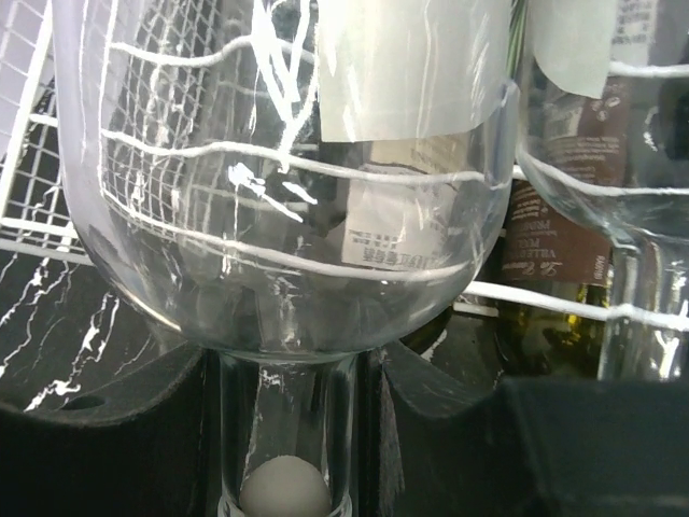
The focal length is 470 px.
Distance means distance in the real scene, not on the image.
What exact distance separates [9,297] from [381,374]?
1.130ft

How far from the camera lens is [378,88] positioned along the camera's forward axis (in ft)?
0.282

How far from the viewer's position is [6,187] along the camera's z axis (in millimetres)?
175

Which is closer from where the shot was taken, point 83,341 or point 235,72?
point 235,72

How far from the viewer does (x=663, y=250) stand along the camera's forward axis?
0.476ft

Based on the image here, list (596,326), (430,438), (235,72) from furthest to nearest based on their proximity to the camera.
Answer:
(596,326), (235,72), (430,438)

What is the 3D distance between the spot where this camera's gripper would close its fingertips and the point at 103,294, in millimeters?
216

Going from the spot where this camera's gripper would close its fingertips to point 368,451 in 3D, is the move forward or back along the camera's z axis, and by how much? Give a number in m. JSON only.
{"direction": "back", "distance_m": 0.056}

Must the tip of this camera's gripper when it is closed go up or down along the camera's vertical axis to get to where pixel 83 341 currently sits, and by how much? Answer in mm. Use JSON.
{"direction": "down", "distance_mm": 37}

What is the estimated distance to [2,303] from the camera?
32.6cm

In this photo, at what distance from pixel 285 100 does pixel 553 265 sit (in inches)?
5.02

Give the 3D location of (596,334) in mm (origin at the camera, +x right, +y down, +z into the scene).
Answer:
(92, 28, 173)

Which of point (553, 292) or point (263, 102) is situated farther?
point (553, 292)

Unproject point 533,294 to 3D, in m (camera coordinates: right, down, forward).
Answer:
(0.071, 0.014, 0.180)

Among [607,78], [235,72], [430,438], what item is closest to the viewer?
[430,438]

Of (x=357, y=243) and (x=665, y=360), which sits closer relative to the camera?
(x=357, y=243)

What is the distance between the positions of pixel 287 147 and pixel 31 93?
155mm

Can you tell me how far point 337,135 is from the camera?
8.7cm

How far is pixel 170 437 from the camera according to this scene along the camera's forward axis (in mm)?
68

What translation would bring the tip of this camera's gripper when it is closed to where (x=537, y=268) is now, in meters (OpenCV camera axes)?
(0.088, -0.015, 0.032)

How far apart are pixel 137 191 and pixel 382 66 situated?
51 mm

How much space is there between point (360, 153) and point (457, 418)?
56 mm

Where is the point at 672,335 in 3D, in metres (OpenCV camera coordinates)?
(0.101, 0.024, 0.148)

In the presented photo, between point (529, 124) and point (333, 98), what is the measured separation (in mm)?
80

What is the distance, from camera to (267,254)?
0.089 meters

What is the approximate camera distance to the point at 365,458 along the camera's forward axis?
9.6cm

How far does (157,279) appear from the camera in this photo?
8.9 cm
